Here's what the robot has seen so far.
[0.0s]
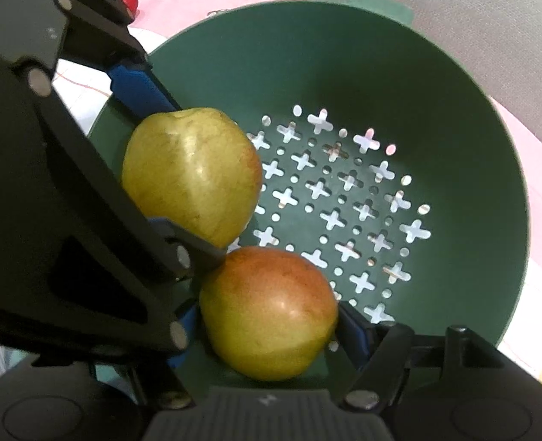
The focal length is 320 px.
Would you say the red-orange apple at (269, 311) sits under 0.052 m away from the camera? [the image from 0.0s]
No
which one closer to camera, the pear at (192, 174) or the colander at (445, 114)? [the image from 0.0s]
The pear
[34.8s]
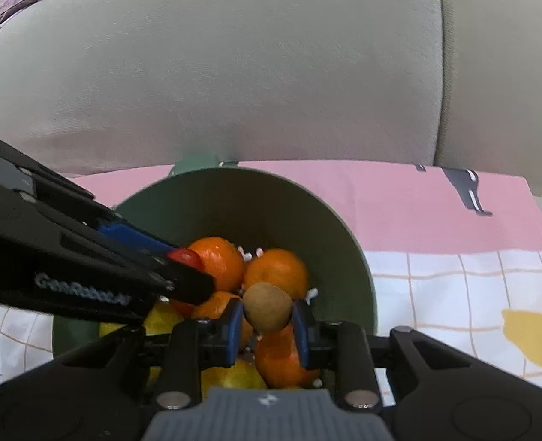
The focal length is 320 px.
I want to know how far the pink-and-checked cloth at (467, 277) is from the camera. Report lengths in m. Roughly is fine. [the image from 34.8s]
0.22 m
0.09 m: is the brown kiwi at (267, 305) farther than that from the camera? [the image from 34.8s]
Yes
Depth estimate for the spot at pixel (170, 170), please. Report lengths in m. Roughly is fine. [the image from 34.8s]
0.37 m
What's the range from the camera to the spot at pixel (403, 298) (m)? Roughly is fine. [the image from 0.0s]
0.16 m
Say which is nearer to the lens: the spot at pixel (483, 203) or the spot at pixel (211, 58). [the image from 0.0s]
The spot at pixel (483, 203)
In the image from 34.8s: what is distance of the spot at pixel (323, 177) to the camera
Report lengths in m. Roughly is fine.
0.32 m
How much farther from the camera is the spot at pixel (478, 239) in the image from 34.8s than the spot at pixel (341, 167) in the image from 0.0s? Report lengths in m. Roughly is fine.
0.05 m
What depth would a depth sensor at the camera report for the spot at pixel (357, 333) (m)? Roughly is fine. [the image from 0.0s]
0.11 m
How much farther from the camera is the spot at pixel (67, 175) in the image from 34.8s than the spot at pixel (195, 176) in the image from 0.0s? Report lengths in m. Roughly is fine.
0.31 m
